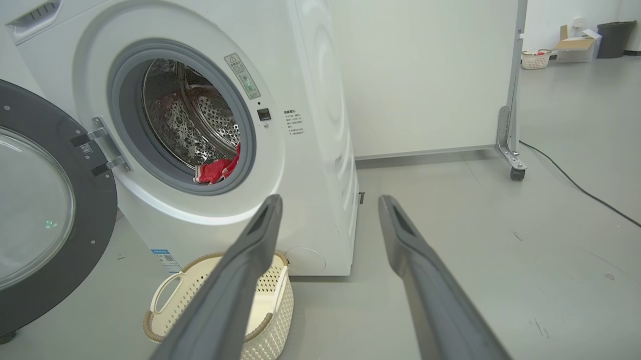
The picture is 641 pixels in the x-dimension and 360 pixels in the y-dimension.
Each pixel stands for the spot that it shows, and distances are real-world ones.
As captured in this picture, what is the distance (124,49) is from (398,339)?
75.2 cm

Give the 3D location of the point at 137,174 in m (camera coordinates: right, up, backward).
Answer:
(-0.447, 0.057, -0.590)

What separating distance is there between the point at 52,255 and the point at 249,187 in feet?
1.282

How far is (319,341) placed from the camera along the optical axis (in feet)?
1.722

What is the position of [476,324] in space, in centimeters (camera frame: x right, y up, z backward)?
(3.9, -3.2, -6.0)

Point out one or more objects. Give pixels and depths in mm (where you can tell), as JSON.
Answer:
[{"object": "black cable", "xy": [577, 186]}, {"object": "cream basket", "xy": [173, 300], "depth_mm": 562}, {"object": "wheeled metal leg", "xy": [509, 154], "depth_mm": 884}, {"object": "white washing machine", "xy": [310, 150], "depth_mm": 460}]

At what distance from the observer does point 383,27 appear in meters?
0.828

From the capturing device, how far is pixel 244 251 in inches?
3.16

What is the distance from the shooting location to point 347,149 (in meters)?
0.753

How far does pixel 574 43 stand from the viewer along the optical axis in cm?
200.3

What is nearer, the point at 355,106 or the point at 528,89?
the point at 355,106

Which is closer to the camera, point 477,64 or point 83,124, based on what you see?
point 83,124

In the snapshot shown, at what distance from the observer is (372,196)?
3.059ft

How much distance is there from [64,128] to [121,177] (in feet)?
0.500

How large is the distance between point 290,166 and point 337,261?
0.273 metres

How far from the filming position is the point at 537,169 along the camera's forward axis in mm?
844

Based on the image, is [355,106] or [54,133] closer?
[54,133]

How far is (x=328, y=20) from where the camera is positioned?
1.892ft
